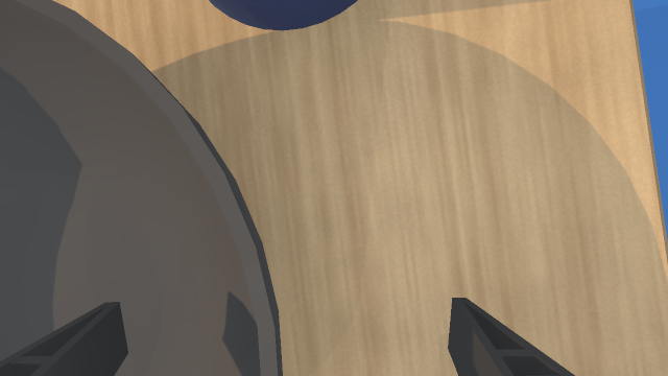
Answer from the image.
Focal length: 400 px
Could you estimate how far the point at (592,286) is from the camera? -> 10.4 cm
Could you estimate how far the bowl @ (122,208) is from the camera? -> 11.7 cm
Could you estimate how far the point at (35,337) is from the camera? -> 12.1 cm
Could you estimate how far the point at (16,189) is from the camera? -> 12.2 cm
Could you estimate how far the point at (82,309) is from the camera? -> 11.9 cm
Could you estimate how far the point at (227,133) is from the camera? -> 11.8 cm
